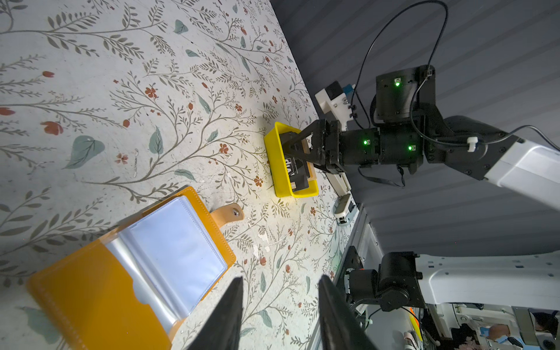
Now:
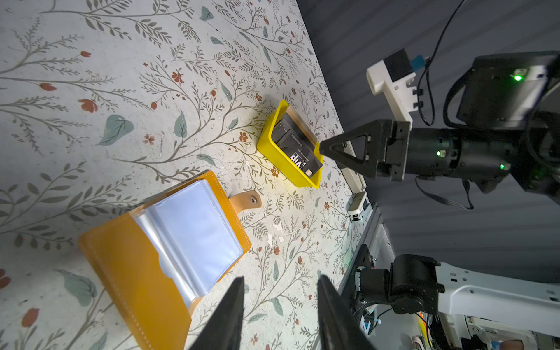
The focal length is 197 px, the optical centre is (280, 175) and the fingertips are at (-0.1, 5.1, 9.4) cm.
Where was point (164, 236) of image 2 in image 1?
[141, 259]
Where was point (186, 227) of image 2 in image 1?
[165, 247]
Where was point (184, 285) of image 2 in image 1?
[164, 309]
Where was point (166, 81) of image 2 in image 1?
[139, 97]
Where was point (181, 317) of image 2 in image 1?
[161, 345]
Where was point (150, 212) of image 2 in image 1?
[124, 235]
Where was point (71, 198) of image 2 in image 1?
[34, 228]
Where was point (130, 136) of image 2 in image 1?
[101, 156]
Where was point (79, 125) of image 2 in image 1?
[42, 150]
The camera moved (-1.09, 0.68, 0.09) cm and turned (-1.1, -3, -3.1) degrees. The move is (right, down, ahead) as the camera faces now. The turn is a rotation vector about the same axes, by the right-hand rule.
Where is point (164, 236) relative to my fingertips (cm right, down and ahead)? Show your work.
Same point in image 1: (141, 259)
Lens distortion: small
With the camera's turn undone = (141, 259) rotated by (1.1, 3, 3.1) degrees = (153, 245)
Parallax in x = 153 - 164 = -11 px
Pixels from centre = 153 - 280 = -127 px
Depth = (focal length * move right - pixels from centre * move ahead) / parallax = (197 * (-1.09) - (-127) * 0.09) / (-11) = (-214.73 - (-11.43)) / (-11) = -203.3 / (-11) = 18.5 cm
Right of the camera ≈ -10.9 cm
Down from the camera ≈ 5.4 cm
From the fingertips = (right, down, depth) - fingertips = (-10.9, 5.4, 18.5) - (-0.1, 5.1, 9.4) = (-10.8, 0.3, 9.1) cm
Between the fingers? no
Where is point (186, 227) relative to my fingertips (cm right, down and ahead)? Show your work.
Same point in image 1: (165, 247)
Lens distortion: small
With the camera's turn undone = (165, 247) rotated by (1.1, 3, 3.1) degrees = (176, 235)
Parallax in x = 176 - 186 = -10 px
Pixels from centre = 176 - 280 = -104 px
Depth = (focal length * move right - pixels from centre * move ahead) / parallax = (197 * (-1.09) - (-104) * 0.09) / (-10) = (-214.73 - (-9.36)) / (-10) = -205.37 / (-10) = 20.5 cm
Right of the camera ≈ -9.8 cm
Down from the camera ≈ 5.1 cm
From the fingertips = (right, down, depth) - fingertips = (-9.8, 5.1, 20.5) - (-0.1, 5.1, 9.4) = (-9.7, 0.0, 11.1) cm
Between the fingers? no
